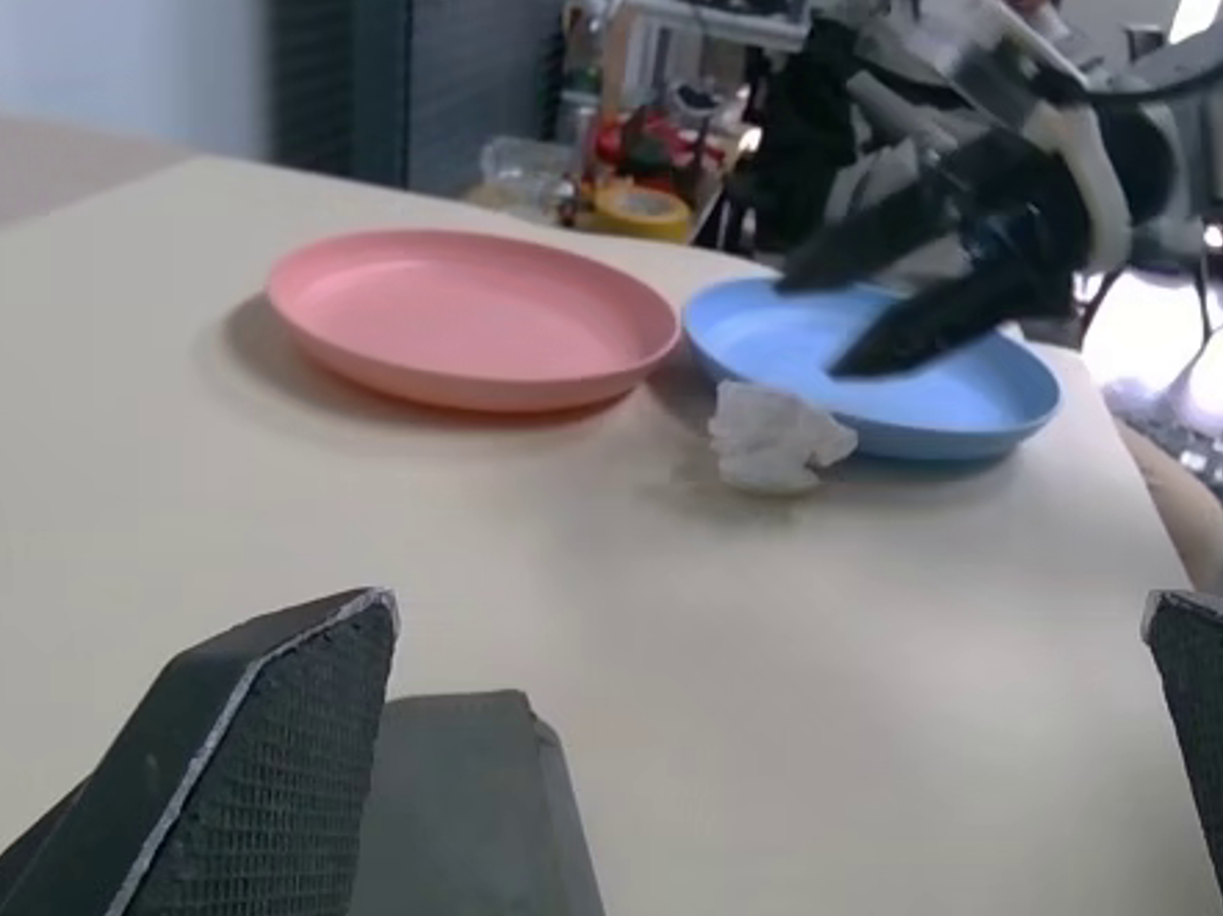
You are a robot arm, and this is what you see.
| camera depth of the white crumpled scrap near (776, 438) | 448 mm |
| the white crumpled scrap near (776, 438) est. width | 56 mm |
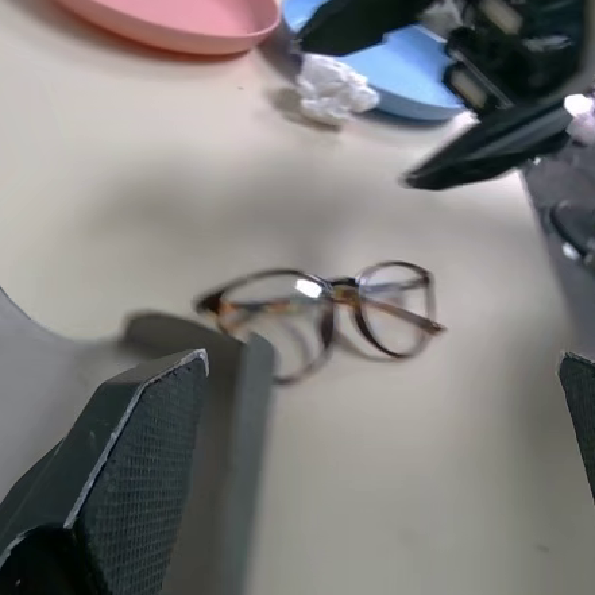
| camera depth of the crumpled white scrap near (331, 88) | 387 mm |
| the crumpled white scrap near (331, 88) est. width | 60 mm |
